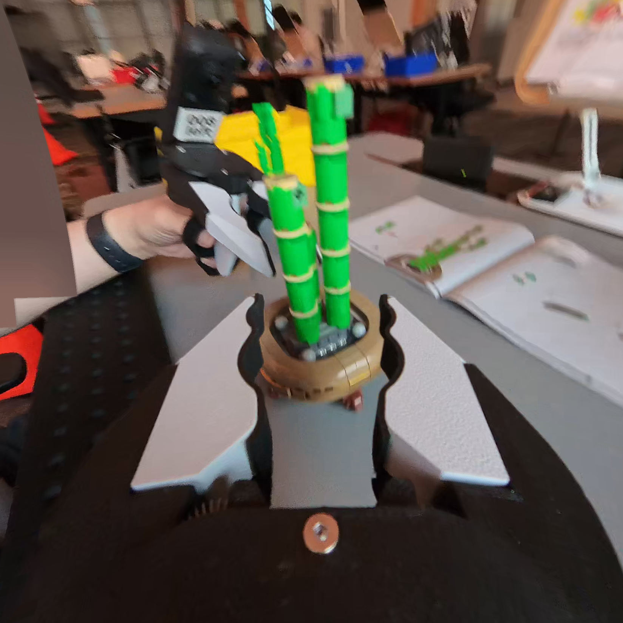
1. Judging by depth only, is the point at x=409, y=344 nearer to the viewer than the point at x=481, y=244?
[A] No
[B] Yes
[B]
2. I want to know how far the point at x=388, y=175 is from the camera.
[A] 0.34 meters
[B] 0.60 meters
[B]
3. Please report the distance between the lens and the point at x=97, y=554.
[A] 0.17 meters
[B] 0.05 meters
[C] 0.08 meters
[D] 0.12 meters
[B]
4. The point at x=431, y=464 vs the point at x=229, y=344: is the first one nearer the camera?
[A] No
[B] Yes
[B]
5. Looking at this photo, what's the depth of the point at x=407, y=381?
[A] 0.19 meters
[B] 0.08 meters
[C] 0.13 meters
[B]
